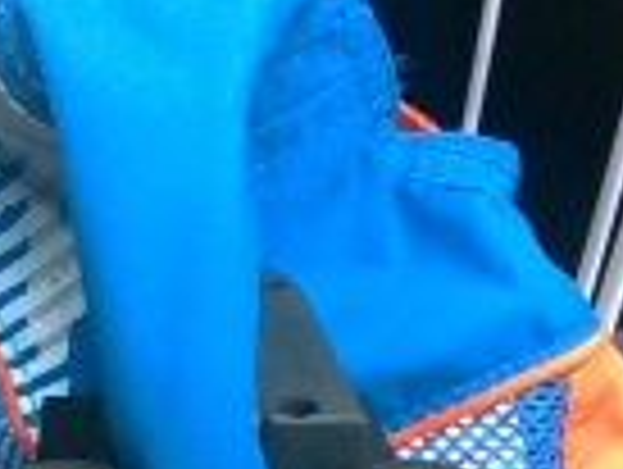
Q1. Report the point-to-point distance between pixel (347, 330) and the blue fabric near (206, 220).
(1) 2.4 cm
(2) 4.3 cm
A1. (2)

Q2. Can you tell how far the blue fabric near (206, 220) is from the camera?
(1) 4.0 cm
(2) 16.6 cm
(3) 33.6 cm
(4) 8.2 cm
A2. (4)

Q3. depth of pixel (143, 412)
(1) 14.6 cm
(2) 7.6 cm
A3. (2)

